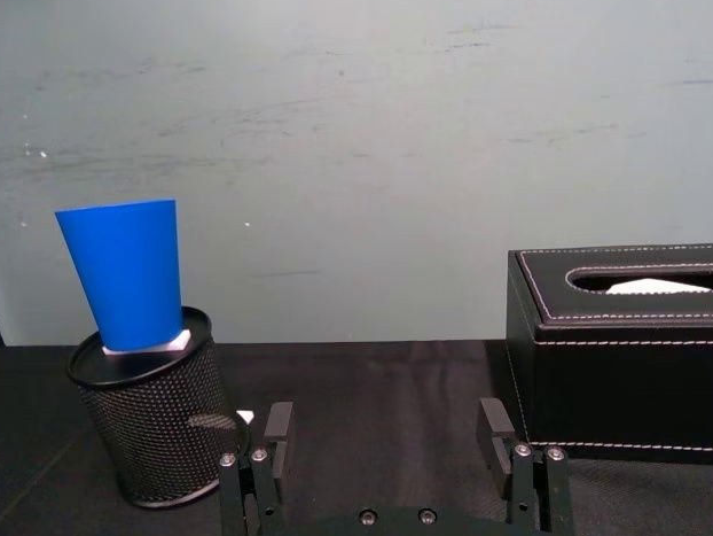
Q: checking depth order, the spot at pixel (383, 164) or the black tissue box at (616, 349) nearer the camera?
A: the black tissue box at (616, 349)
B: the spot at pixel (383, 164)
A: A
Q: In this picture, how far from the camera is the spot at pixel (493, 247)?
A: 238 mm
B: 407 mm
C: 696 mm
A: C
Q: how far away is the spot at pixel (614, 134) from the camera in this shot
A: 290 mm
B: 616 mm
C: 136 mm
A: B
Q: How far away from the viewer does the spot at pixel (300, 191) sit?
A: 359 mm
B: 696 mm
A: B
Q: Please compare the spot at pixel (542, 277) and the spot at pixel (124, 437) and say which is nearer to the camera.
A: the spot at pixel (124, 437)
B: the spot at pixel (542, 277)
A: A
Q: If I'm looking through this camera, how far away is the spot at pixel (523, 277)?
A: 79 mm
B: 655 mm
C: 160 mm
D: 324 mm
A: D
